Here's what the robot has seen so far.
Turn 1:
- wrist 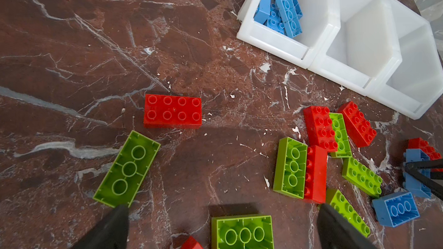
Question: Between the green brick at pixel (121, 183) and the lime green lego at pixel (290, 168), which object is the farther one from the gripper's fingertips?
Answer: lime green lego

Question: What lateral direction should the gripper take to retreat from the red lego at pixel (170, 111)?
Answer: right

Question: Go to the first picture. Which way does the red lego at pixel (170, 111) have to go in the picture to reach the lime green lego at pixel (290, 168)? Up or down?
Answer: down

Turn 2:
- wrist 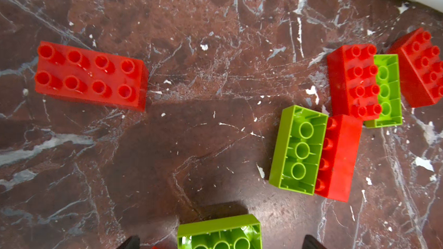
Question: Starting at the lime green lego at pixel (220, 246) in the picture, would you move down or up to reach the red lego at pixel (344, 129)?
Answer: up

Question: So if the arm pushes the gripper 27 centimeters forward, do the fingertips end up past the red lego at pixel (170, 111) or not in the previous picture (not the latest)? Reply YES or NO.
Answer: YES

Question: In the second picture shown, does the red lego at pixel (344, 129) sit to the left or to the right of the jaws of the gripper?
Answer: right

